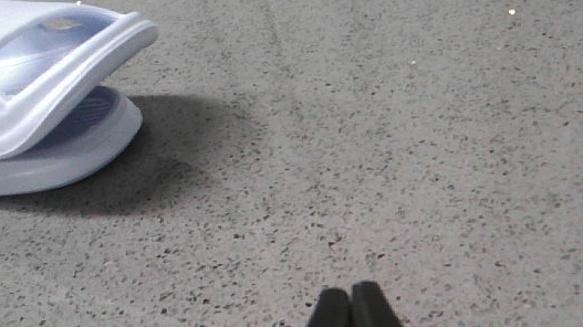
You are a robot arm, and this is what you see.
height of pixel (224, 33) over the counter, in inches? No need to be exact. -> Its height is 0 inches.
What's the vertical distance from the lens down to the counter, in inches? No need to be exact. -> It's 7 inches up.
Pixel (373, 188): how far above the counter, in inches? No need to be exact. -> It's 0 inches up.
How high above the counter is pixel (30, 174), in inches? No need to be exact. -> It's 1 inch up.
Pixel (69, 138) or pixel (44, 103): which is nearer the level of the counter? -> It's pixel (69, 138).
